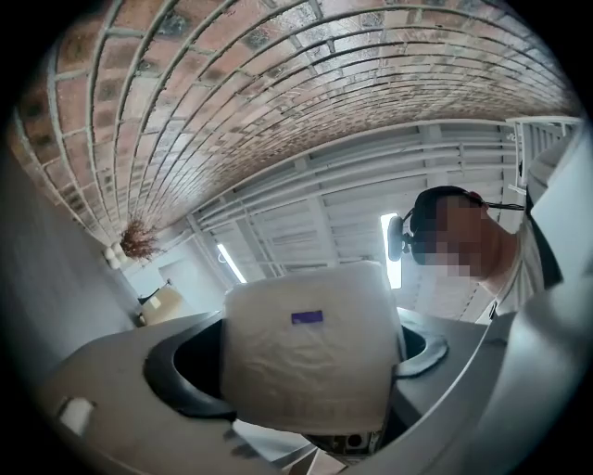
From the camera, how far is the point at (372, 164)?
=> about 1.21 meters
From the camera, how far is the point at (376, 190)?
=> about 1.68 meters
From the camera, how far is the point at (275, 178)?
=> about 2.09 meters
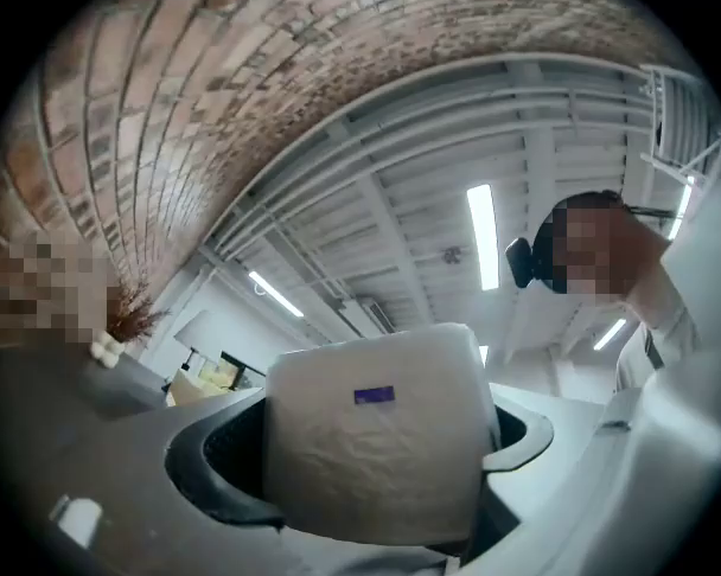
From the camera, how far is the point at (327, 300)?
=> about 3.04 meters
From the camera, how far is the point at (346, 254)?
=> about 2.53 meters
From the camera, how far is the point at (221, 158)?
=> about 0.52 meters
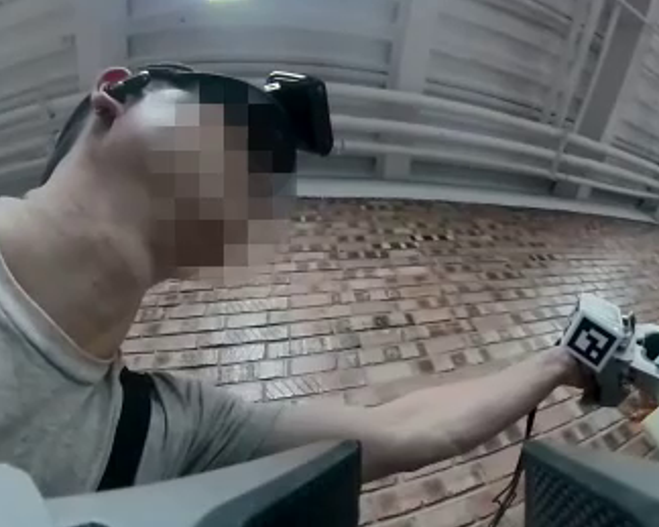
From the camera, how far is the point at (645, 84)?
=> about 1.54 meters
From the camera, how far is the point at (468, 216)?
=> about 1.43 meters
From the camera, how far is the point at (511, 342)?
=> about 0.74 meters
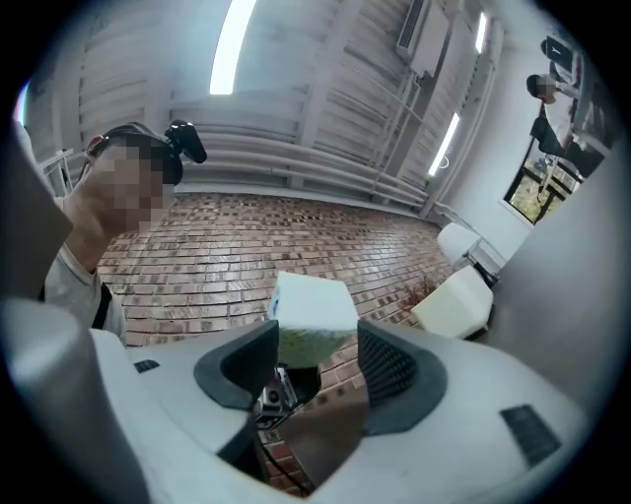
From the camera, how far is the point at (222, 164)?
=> about 1.14 meters
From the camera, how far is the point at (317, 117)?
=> about 1.27 meters
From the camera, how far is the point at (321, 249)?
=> about 0.97 meters
